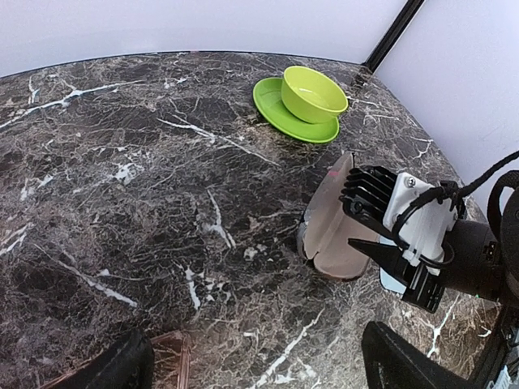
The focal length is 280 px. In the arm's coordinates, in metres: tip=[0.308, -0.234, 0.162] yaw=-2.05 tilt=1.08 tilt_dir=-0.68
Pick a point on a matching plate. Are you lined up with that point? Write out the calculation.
Matching plate: at (280, 109)
Spot straight below the gripper: (198, 356)
Offset right in the picture ≈ 0.092 m
Offset up in the picture ≈ 0.341 m
Picture right, in the arm's axes = (cos(yaw), sin(yaw)) = (cos(-2.05), sin(-2.05)) = (-0.461, -0.887)
Picture up, in the arm's axes = (-sin(yaw), cos(yaw)) = (0.887, -0.461)
Move = offset right * picture right + offset up * picture up = 0.092 * (-0.461, -0.887) + 0.341 * (0.887, -0.461) = (0.260, -0.239) m
Target = tip + move = (0.308, -0.234) + (0.260, -0.239) = (0.568, -0.473) m
Distance to move = sqrt(0.260^2 + (-0.239)^2) = 0.353 m
Lined up (within 0.02 m)? 0.353 >= 0.02, so no
